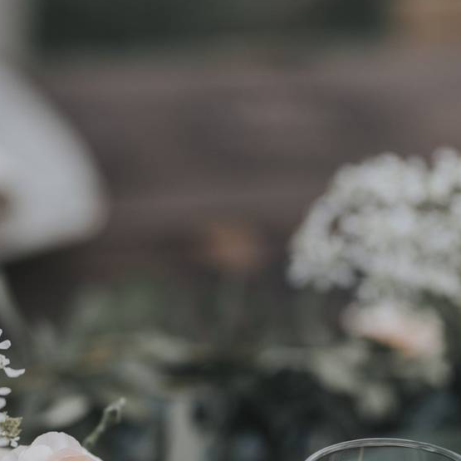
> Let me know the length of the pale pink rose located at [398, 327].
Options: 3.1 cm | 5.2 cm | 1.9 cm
5.2 cm
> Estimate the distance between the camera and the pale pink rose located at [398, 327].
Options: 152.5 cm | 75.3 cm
75.3 cm
